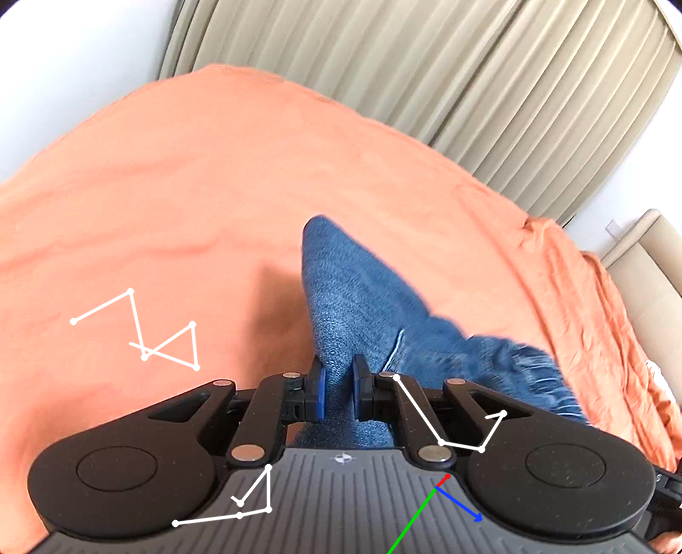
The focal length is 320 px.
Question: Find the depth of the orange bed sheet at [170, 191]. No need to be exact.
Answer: 11 in

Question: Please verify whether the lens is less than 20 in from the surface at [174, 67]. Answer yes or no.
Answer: no

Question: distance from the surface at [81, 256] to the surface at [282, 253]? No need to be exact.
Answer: 7 in

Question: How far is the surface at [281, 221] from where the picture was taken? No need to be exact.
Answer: 13 in

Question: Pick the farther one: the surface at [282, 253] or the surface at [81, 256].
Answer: the surface at [282, 253]

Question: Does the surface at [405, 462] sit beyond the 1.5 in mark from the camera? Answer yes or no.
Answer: yes

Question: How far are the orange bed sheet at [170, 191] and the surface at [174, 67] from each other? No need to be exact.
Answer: 49 in

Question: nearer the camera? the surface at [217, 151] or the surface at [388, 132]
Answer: the surface at [217, 151]

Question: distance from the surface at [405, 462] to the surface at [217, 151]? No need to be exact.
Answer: 16 in

